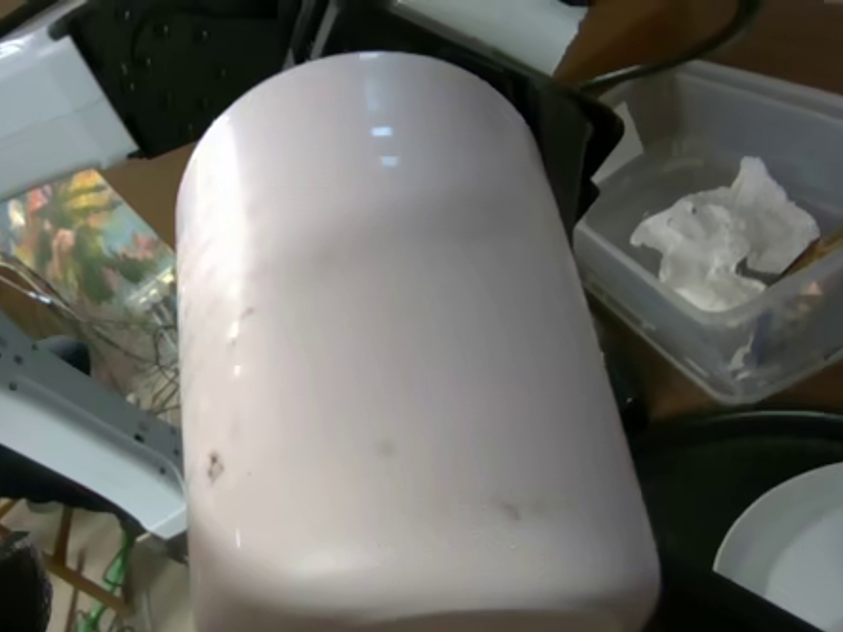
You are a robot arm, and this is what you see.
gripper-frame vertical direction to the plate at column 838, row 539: Down
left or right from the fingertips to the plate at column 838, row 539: Right
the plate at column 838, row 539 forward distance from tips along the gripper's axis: 8.1 inches
